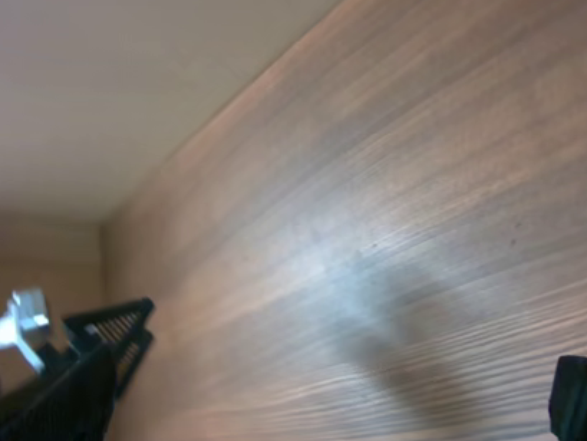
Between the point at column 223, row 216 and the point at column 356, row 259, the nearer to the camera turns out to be the point at column 356, row 259.
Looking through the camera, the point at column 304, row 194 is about 71.2 centimetres away.
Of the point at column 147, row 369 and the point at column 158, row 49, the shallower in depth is the point at column 158, row 49.
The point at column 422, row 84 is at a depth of 58.4 centimetres.
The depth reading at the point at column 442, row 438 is 51.7 centimetres.
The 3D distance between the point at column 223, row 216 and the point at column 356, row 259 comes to 31.2 centimetres.
